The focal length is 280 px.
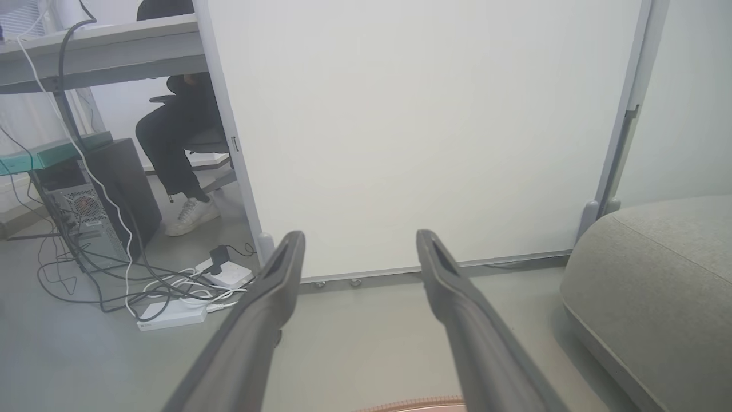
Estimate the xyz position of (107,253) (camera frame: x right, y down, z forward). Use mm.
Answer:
(-986, 206, 1043)

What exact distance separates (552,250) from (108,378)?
49.60 inches

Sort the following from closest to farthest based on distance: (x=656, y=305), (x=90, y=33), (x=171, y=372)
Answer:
(x=656, y=305) < (x=90, y=33) < (x=171, y=372)

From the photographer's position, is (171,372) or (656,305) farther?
(171,372)

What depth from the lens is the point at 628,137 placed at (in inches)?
27.91

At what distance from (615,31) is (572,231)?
54.4 cm

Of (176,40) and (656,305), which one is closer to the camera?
(656,305)

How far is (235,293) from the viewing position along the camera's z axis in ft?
2.935

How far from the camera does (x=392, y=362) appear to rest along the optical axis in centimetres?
62.6

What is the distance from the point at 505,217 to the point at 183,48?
0.910m

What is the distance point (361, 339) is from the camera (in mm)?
695

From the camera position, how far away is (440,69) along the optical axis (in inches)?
23.94

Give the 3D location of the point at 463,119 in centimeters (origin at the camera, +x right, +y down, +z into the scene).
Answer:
(23.9, -19.1, 66.0)

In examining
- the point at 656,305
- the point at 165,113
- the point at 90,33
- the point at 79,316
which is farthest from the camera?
the point at 165,113

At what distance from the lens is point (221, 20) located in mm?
532

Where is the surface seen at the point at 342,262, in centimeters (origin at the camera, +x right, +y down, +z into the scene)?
(-5.8, 18.2, 81.0)

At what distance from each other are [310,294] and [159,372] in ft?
1.346

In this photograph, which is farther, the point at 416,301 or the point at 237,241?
the point at 237,241

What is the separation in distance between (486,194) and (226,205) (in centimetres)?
142.0

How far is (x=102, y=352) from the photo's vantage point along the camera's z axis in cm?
70.5

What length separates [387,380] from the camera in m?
0.591

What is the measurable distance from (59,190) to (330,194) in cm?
97.5

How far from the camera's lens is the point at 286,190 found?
2.296ft
